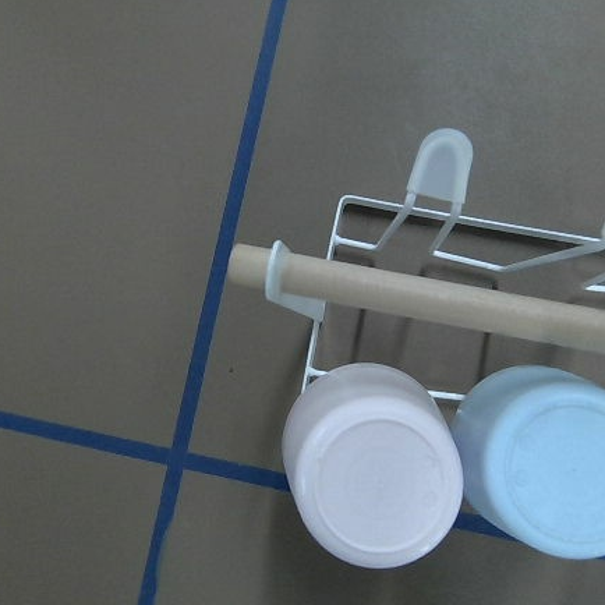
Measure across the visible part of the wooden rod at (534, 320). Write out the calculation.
Real size ≈ 1.3 cm
Edge pixels: (531, 340), (538, 299)
Size in pixels = sqrt((538 - 531)^2 + (340 - 299)^2) = 42 px
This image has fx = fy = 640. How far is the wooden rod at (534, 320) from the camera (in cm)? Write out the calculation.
Depth = focal length * real size / size in pixels = 640 * 1.3 / 42 = 19.8 cm
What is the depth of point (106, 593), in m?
0.376
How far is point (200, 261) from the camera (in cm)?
39.0
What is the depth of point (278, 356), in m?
0.381
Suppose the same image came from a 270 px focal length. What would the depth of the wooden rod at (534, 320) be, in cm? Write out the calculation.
Depth = focal length * real size / size in pixels = 270 * 1.3 / 42 = 8.4 cm
